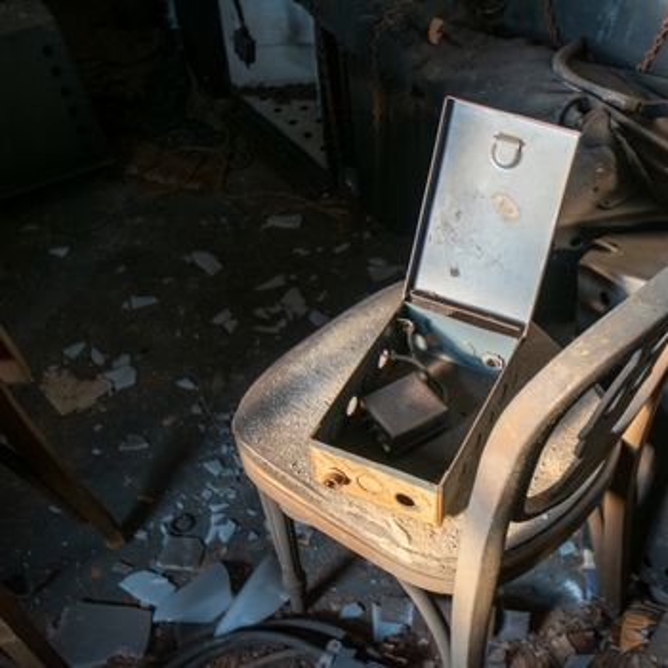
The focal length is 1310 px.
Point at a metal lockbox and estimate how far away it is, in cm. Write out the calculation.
Location: (453, 317)
Endpoints: (384, 504), (529, 119)
Size in pixels = √((529 − 384)² + (504 − 119)²) = 411 px
Actual size ≈ 44.1 cm
Depth = focal length × actual size ÷ size in pixels = 1310 × 44.1 ÷ 411 = 140.6 cm
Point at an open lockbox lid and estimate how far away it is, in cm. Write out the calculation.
Location: (489, 210)
Endpoints: (470, 310), (510, 113)
Size in pixels = √((510 − 470)² + (310 − 113)²) = 201 px
Actual size ≈ 21.5 cm
Depth = focal length × actual size ÷ size in pixels = 1310 × 21.5 ÷ 201 = 140.1 cm
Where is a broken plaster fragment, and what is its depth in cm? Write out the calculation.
Location: (199, 598)
Endpoints: (155, 621), (228, 581)
Size in pixels = √((228 − 155)² + (621 − 581)²) = 83 px
Actual size ≈ 10.7 cm
Depth = focal length × actual size ÷ size in pixels = 1310 × 10.7 ÷ 83 = 168.9 cm
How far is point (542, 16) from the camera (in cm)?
204.2
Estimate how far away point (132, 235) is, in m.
2.23
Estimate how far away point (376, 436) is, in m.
1.38
